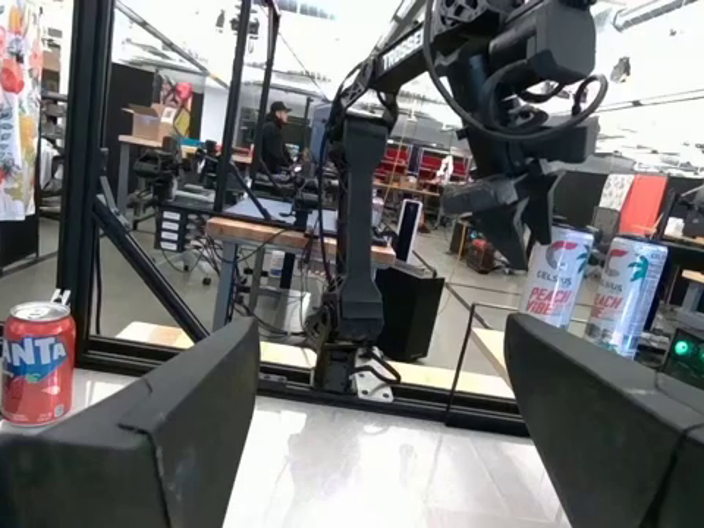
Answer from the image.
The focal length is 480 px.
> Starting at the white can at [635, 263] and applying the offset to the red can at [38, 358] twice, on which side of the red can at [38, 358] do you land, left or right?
left
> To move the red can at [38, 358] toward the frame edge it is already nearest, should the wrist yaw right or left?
right
